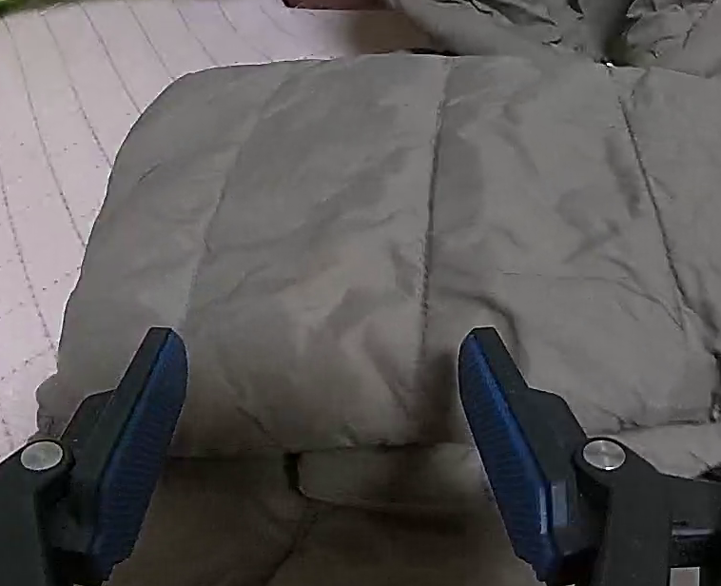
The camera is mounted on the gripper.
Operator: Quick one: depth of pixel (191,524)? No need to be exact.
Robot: 155 mm.
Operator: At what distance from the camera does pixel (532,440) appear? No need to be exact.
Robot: 89 mm.
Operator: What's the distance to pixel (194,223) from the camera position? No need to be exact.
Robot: 187 mm.
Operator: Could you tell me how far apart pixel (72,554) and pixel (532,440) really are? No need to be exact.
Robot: 69 mm.
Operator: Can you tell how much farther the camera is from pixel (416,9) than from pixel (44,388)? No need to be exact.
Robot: 113 mm.
